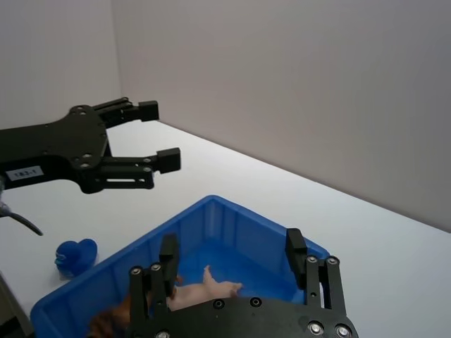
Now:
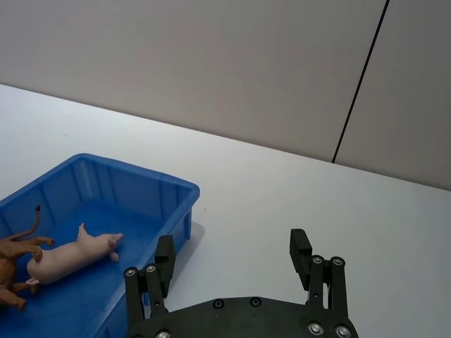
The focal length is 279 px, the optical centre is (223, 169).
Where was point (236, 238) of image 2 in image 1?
[361, 317]
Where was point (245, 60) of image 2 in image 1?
[381, 118]
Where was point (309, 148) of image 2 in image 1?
[449, 222]
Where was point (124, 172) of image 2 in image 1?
[251, 222]
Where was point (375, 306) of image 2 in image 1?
out of view
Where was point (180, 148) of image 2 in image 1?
[295, 198]
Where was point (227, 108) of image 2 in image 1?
[350, 163]
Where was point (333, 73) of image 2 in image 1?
out of view
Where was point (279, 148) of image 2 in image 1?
[407, 215]
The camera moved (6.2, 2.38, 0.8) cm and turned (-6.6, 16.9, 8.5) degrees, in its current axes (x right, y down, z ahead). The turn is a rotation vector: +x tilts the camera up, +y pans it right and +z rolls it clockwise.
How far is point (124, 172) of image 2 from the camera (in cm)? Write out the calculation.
Match in image 1: (251, 222)
Lens distortion: small
Corrected for the turn = (251, 222) rotated by (6.6, -16.9, -8.5) degrees = (174, 191)
Parallax in x = 174 - 124 = 50 px
Pixels from centre = 174 - 223 = -49 px
Depth = (focal length * move right - pixels from centre * move ahead) / parallax = (279 * 6.2 - (-49) * 0.8) / 50 = (1729.8 - (-39.2)) / 50 = 1769 / 50 = 35.4 cm
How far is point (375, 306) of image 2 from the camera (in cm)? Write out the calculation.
Match in image 1: out of view, so can't triangulate
Depth by eye ~ 29.5 cm
